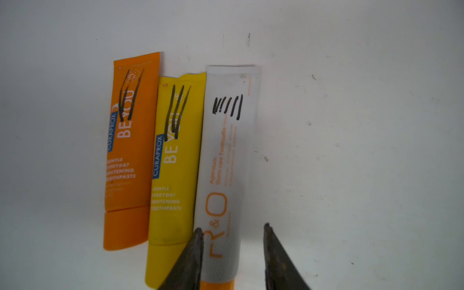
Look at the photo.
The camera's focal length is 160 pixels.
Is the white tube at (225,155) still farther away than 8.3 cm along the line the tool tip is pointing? no
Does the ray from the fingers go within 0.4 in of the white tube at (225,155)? no
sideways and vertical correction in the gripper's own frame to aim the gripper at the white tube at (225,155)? left: 0.4 cm and up: 2.6 cm
